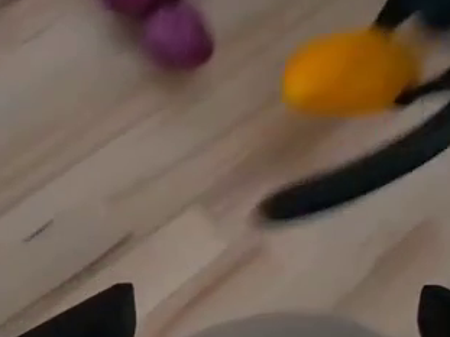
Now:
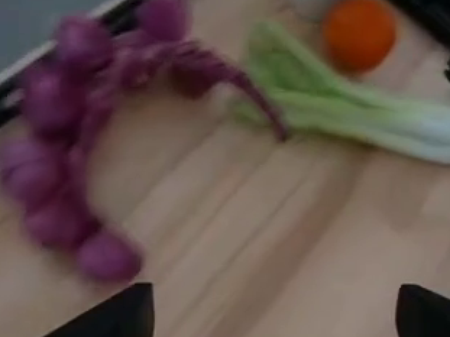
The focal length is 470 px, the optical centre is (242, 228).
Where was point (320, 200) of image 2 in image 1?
hidden
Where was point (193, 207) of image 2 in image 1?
[271, 13]
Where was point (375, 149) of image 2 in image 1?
out of view
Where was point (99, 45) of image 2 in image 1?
out of view
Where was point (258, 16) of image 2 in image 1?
out of view
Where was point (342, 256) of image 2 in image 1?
[408, 112]
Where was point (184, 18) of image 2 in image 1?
out of view
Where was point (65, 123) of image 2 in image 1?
out of view
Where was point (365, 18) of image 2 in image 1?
out of view
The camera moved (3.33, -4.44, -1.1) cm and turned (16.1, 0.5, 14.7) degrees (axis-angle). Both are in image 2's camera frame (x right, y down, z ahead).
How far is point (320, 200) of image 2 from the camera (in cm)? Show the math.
Match in image 1: hidden, so can't triangulate
Estimated depth ≈ 45.6 cm
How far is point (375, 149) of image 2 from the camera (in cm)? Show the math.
Match in image 1: out of view, so can't triangulate
Estimated depth ≈ 49.7 cm
